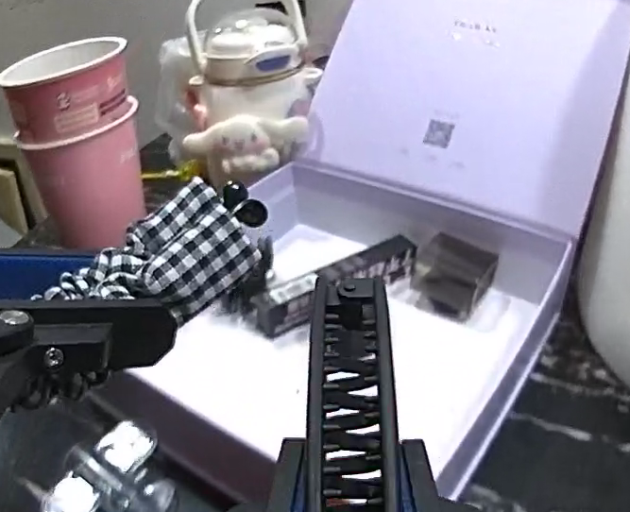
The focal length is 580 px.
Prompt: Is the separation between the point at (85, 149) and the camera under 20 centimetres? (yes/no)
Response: no

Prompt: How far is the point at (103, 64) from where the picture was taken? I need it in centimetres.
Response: 31.8 centimetres

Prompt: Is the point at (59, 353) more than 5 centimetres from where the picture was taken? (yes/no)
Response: yes

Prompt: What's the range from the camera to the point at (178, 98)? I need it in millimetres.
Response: 510 millimetres

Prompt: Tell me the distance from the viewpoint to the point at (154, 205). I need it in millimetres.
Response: 524 millimetres

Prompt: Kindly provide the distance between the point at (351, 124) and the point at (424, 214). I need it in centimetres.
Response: 9.0 centimetres

